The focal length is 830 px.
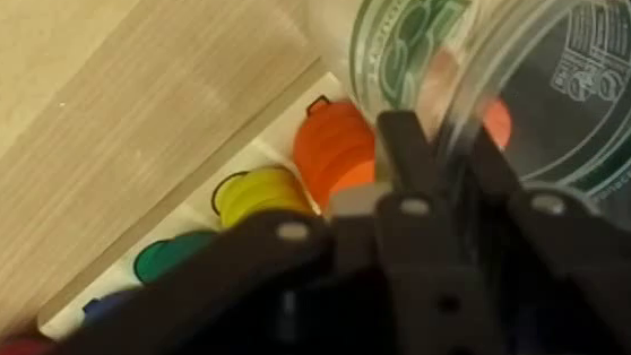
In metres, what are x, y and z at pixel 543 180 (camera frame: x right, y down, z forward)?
(0.061, 0.001, 0.222)

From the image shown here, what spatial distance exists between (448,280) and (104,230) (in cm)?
27.0

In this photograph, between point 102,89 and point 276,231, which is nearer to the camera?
point 276,231

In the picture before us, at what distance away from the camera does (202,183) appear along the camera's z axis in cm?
33.9

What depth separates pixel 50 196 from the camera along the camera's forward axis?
0.332 metres

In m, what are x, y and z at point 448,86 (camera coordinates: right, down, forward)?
(0.026, -0.018, 0.163)

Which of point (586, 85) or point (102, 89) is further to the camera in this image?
point (102, 89)

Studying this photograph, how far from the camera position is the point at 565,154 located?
222 mm

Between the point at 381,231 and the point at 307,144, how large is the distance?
208 millimetres

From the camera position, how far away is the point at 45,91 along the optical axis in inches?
12.03

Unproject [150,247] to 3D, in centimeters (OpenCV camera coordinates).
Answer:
(-6.9, 2.9, 34.8)

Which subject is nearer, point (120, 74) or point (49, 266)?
point (120, 74)

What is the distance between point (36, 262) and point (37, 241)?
0.037 feet

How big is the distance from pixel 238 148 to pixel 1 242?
104 millimetres

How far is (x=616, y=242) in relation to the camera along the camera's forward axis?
12.0 cm

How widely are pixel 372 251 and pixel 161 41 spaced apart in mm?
205

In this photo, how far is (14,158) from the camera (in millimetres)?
318

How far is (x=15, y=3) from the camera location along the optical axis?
0.283 metres

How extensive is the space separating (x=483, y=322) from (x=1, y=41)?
0.796ft

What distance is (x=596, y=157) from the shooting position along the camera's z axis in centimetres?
21.9

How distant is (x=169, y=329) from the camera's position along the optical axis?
9.9 centimetres

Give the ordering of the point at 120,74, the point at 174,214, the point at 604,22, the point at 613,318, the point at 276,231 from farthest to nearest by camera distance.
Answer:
the point at 174,214 > the point at 120,74 > the point at 604,22 > the point at 276,231 > the point at 613,318

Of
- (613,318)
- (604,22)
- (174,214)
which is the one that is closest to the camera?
(613,318)
